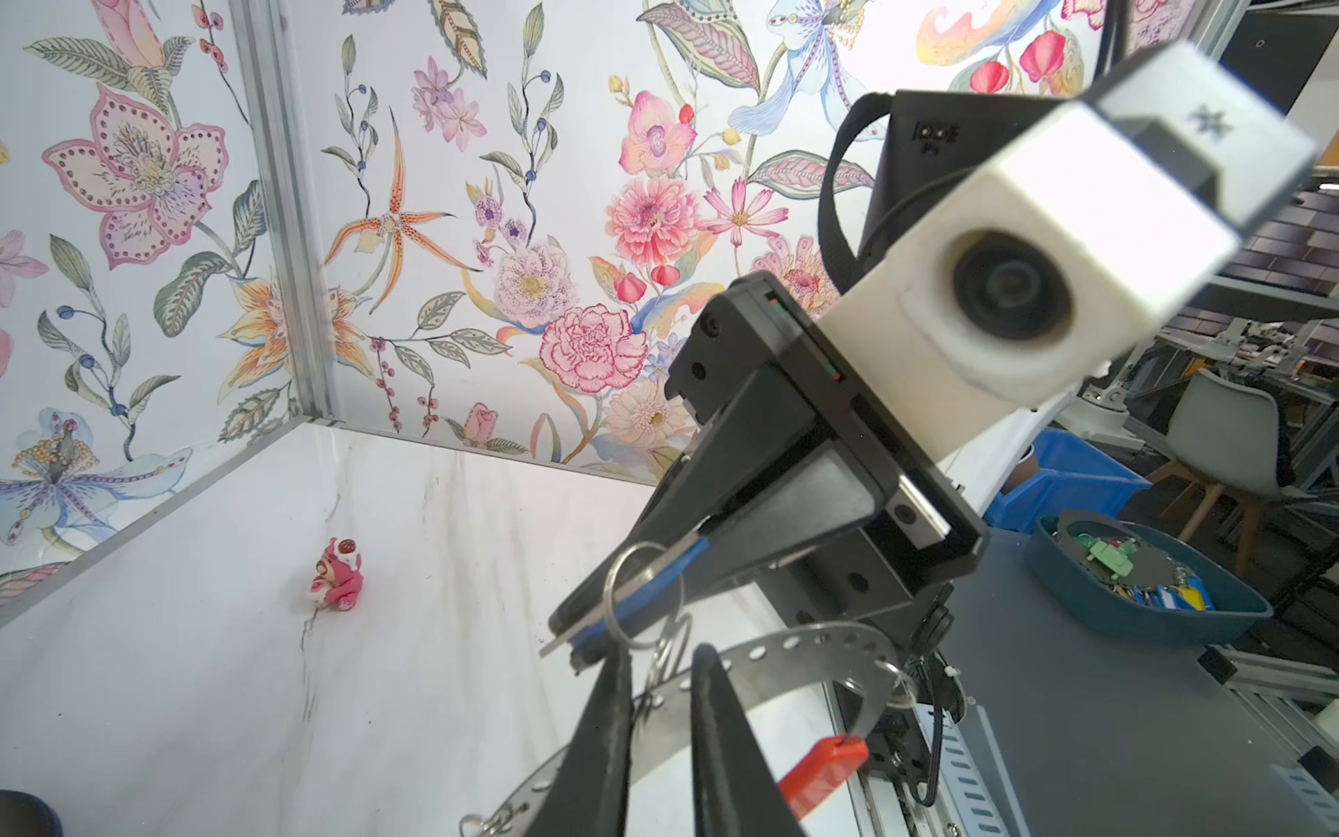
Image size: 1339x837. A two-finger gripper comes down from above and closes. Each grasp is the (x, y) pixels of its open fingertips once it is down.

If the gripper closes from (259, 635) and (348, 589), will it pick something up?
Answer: No

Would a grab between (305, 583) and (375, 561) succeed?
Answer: Yes

